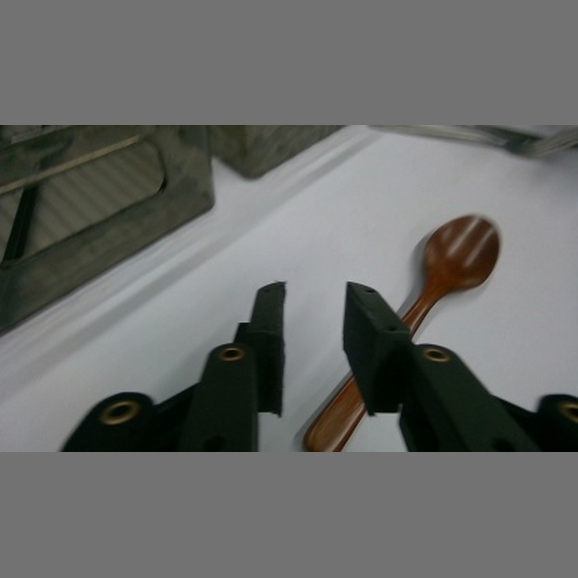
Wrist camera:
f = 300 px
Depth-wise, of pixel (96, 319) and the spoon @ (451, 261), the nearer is pixel (96, 319).
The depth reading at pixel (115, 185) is 19.5 centimeters.
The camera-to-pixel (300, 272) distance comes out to 18.2 centimeters.
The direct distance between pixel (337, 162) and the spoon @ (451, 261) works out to 12.5 centimeters.
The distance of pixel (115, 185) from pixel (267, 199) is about 10.2 centimeters.
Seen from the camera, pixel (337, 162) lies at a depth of 24.6 centimeters.
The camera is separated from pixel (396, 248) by 20.1 centimeters.
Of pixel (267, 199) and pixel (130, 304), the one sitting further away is pixel (267, 199).
